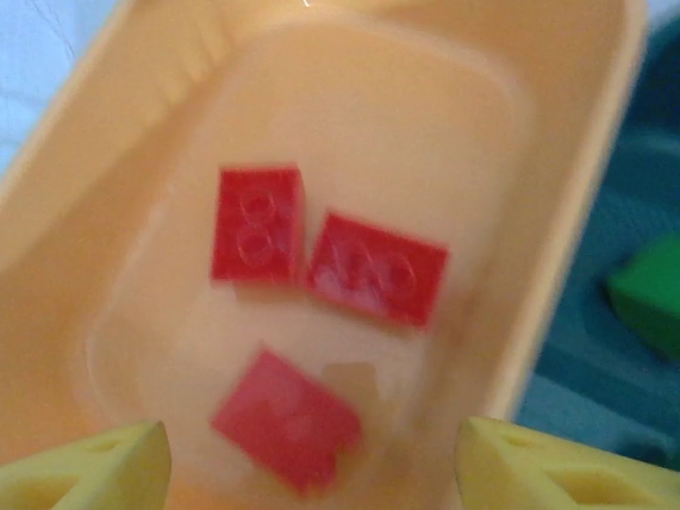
If the wider red brick at column 378, row 269 had been mistakenly moved to exactly where the green brick at column 655, row 294 is, which way would it need to go back in the image, right or left?
Answer:
Left
Judging by the camera image, is 'the gripper is not to the right of the green brick at column 655, row 294' true or false?
Answer:
True
